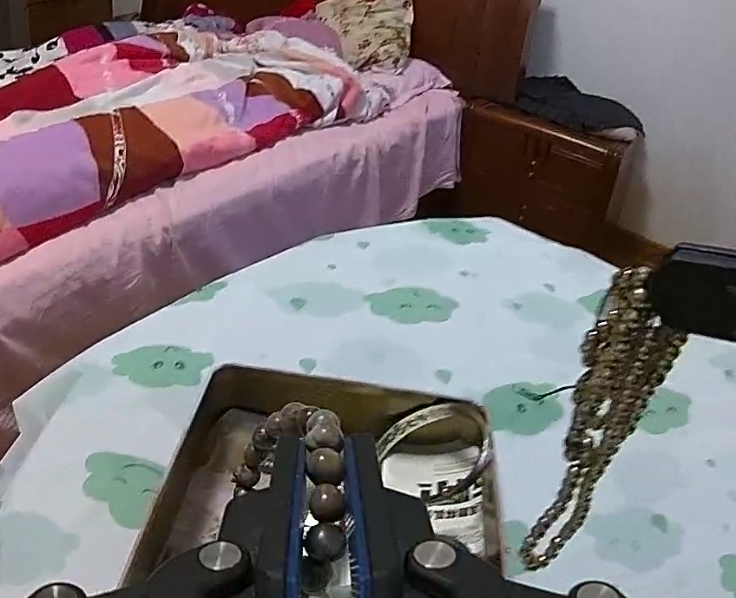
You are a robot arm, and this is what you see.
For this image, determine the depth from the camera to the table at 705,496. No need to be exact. 280 mm
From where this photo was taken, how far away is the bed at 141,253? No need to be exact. 818 mm
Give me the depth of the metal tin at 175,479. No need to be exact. 227 mm
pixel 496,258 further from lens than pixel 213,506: yes
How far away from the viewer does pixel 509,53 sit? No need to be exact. 1616 mm
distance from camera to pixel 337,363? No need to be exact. 355 mm
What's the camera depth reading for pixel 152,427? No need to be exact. 283 mm
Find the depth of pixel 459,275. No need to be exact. 451 mm
